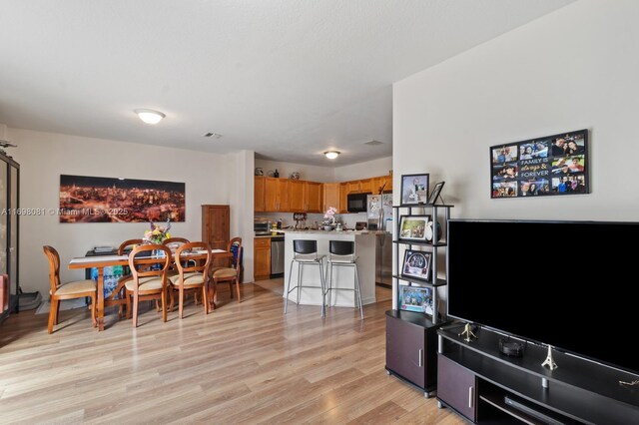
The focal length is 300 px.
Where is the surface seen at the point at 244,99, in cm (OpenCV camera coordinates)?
(-88, -132, 352)

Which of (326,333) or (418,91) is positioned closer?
(418,91)

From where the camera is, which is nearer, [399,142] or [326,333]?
[399,142]

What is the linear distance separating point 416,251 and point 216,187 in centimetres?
516

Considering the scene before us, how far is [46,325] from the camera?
3697 mm

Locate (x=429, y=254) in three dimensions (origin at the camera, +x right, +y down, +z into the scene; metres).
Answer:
(0.89, 0.34, 2.44)

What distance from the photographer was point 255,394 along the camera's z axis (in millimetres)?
2307

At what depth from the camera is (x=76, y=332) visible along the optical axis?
350cm

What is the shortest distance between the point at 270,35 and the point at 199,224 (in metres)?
4.90

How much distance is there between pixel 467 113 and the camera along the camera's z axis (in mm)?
2412

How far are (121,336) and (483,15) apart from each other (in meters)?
4.49

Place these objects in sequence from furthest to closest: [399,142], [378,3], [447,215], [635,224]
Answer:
[399,142], [447,215], [378,3], [635,224]

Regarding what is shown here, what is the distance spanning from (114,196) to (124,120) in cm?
184

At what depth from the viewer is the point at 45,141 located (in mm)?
4906

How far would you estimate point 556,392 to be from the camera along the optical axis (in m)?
1.69

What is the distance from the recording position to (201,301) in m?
4.72

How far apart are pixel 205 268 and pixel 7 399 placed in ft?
7.04

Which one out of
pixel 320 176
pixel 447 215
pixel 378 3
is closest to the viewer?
pixel 378 3

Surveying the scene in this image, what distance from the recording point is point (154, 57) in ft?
8.43

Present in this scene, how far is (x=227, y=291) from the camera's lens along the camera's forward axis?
545 cm

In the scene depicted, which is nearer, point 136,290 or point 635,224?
point 635,224

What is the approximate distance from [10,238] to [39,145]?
64.3 inches

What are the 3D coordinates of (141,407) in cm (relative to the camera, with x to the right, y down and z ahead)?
(-126, 138, 214)
